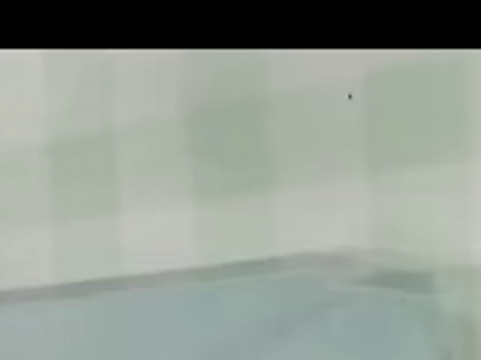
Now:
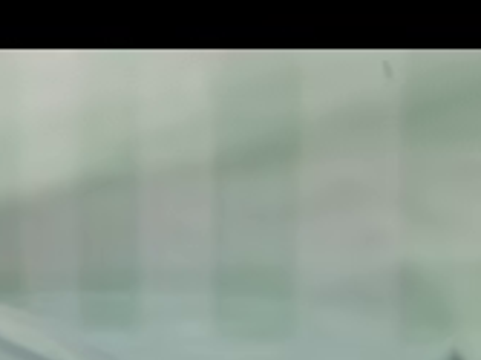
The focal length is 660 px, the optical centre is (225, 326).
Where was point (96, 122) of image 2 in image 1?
[78, 166]
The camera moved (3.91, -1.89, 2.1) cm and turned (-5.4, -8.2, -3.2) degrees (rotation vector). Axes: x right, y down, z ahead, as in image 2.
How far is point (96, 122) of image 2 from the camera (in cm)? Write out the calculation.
Same point in image 1: (78, 166)
Lens distortion: small
With the camera's turn undone = (78, 166) rotated by (5.4, 8.2, 3.2) degrees = (183, 97)
Parallax in x = 183 - 96 = 87 px
Pixels from centre = 183 - 225 = -42 px
Depth = (focal length × move right - pixels from centre × move ahead) / parallax = (660 × 3.91 - (-42) × 2.1) / 87 = (2580.6 - (-88.2)) / 87 = 2668.8 / 87 = 30.7 cm
